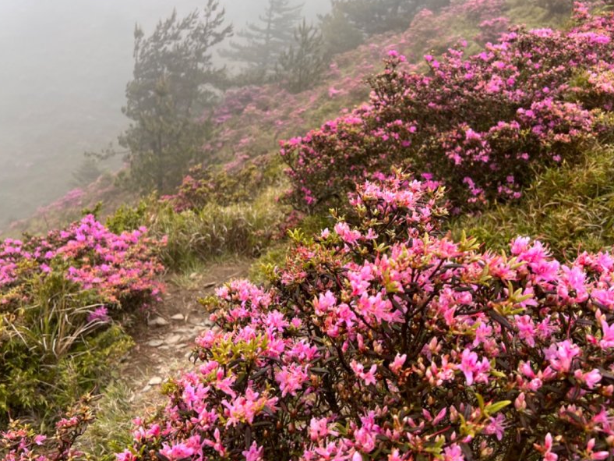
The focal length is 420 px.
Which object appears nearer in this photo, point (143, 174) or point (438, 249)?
point (438, 249)

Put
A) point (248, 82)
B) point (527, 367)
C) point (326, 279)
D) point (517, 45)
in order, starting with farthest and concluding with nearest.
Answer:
point (248, 82), point (517, 45), point (326, 279), point (527, 367)

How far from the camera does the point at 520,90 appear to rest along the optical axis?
5.06m

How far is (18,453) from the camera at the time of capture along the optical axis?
2037mm

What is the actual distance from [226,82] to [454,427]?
25.7 metres

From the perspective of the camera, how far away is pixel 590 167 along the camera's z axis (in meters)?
4.20

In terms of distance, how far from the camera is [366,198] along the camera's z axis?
2523 millimetres

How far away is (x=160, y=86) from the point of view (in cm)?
1937

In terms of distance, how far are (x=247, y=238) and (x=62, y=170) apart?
42.7 meters

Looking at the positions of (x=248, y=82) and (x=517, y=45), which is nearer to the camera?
(x=517, y=45)

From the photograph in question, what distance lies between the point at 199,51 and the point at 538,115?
22.6m

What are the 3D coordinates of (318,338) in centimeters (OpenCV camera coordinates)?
(5, 50, 196)

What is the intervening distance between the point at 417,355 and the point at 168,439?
1148 mm

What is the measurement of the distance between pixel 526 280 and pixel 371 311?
607 mm

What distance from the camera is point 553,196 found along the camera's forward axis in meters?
4.14

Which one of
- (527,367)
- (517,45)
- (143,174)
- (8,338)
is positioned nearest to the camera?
(527,367)

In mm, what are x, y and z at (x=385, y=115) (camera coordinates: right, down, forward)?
(1072, -1563, 5708)

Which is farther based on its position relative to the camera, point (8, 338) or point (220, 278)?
point (220, 278)

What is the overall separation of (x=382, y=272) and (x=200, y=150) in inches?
676

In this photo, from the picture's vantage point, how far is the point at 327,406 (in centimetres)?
204

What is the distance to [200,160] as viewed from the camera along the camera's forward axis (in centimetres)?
1720

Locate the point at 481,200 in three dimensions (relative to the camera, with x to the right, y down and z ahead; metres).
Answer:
(1.93, -0.33, 4.57)

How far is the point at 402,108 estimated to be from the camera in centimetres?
560
